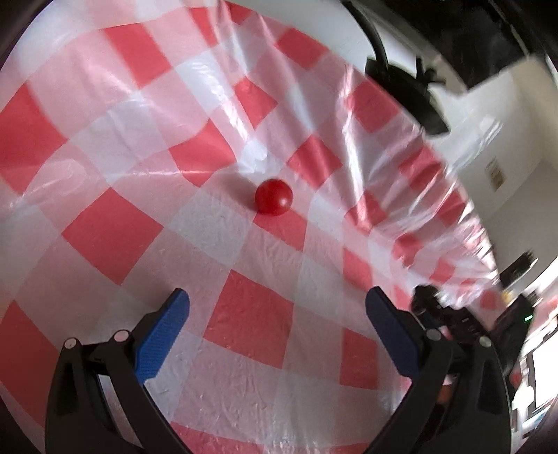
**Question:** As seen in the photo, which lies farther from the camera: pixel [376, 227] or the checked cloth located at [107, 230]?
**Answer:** Pixel [376, 227]

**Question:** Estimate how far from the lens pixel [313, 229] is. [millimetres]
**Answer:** 242 millimetres

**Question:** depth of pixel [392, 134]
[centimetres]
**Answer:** 22 centimetres

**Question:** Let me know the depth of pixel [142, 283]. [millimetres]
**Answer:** 105 millimetres

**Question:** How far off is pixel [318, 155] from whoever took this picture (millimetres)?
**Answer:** 259 millimetres

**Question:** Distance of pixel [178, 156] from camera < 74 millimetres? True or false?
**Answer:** False

